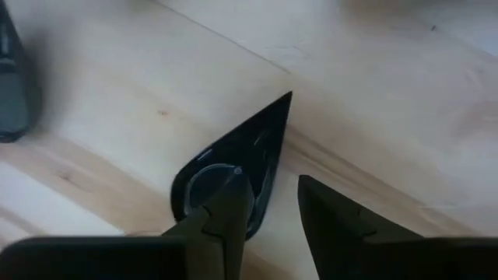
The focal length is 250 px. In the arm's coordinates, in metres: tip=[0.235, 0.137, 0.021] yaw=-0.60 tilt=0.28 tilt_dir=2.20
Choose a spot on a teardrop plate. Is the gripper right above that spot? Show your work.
Teardrop plate: pixel (234, 167)
Going straight down, the gripper lands at: (280, 168)
Error right in the image ≈ -0.022 m
Error up in the image ≈ 0.001 m
Image right, in the arm's axes = (cos(yaw), sin(yaw)) = (cos(-0.60), sin(-0.60)) = (0.825, -0.565)
Image up, in the arm's axes = (-sin(yaw), cos(yaw)) = (0.565, 0.825)
Move = error right · image right + error up · image up = -0.022 · (0.825, -0.565) + 0.001 · (0.565, 0.825) = (-0.018, 0.013) m
New position = tip + move = (0.235, 0.137) + (-0.018, 0.013) = (0.217, 0.150) m
Length of the move = √((-0.018)² + 0.013²) = 0.022 m
Lined up (within 0.02 m)? 0.022 ≥ 0.02, so no
